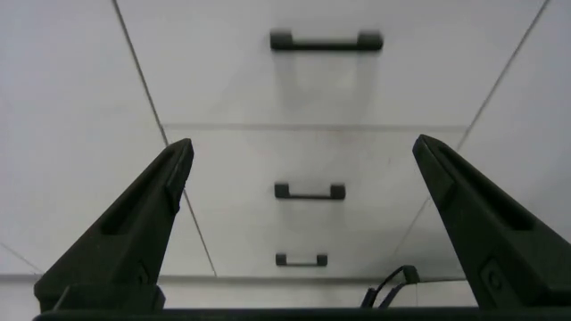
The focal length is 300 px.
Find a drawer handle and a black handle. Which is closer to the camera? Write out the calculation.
Drawer handle: pixel (369, 41), depth ≈ 28.4 cm
Black handle: pixel (319, 263), depth ≈ 60.8 cm
Comparison: 28.4 < 60.8
Closer: drawer handle
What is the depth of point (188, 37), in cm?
28.6
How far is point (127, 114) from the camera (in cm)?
34.6
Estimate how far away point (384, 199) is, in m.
0.462
